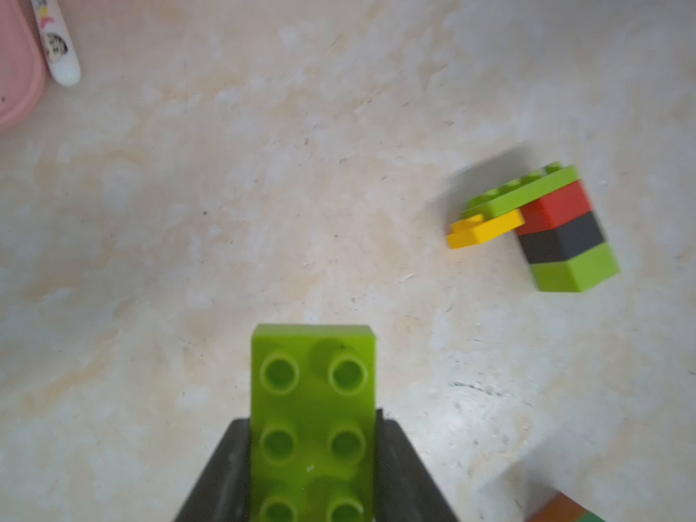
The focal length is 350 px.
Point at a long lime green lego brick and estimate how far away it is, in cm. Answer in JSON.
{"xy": [310, 363], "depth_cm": 8.3}
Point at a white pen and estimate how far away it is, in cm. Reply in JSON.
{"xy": [57, 44], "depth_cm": 19.6}
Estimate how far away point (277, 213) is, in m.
0.21
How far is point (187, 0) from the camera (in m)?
0.22
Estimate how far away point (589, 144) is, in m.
0.25
